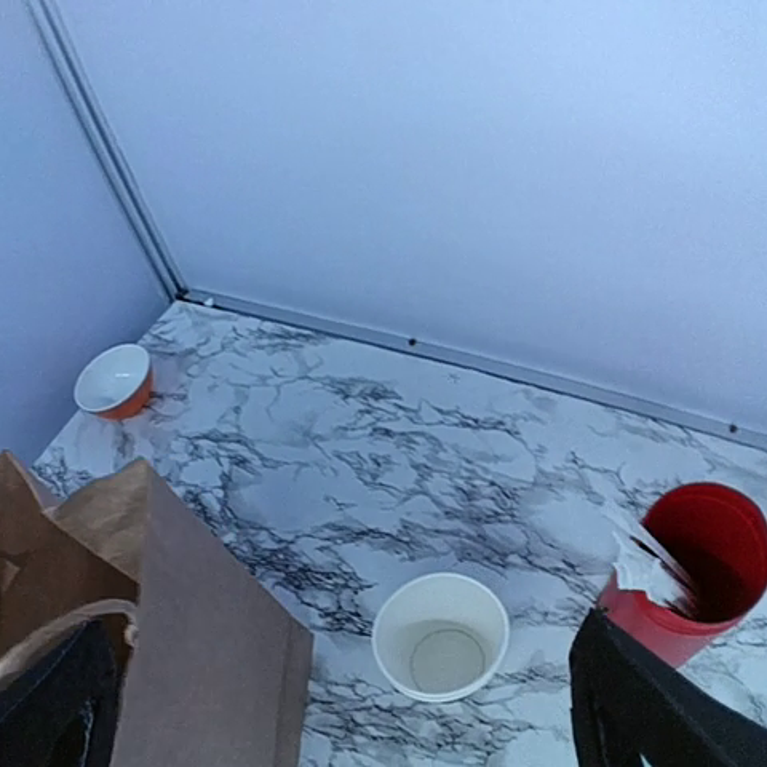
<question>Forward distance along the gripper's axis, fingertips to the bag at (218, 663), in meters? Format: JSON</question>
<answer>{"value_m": 0.106}</answer>
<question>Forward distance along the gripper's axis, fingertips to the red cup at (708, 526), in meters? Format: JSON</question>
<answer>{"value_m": 0.196}</answer>
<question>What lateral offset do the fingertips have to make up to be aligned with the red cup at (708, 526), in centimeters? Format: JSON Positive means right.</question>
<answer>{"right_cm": 28.0}</answer>
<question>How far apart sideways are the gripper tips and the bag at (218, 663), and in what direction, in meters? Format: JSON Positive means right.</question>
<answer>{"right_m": -0.064}</answer>
